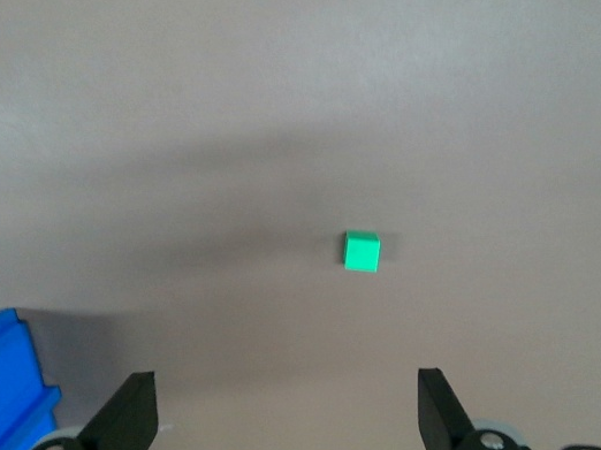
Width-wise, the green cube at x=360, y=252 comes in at two inches.
